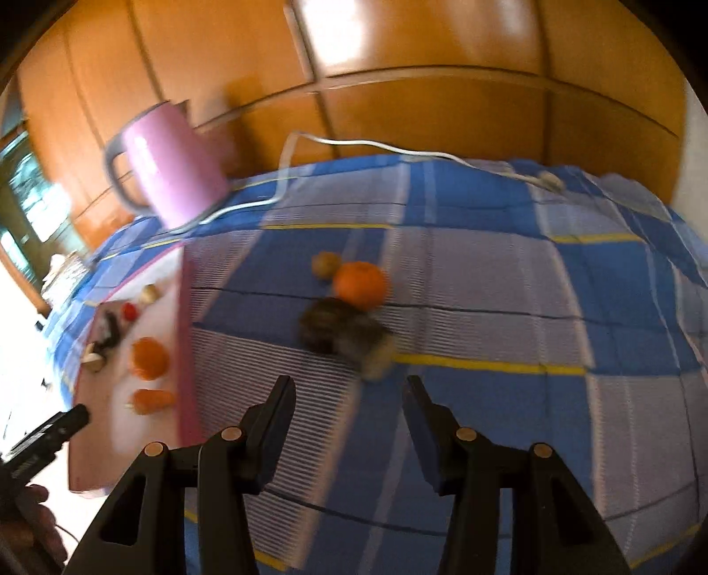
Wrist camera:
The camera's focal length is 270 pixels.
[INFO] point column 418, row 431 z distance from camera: 9 cm
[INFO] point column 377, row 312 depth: 21 cm
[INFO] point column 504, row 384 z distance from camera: 15 cm
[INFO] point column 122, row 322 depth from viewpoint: 28 cm
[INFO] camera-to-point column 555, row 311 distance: 17 cm
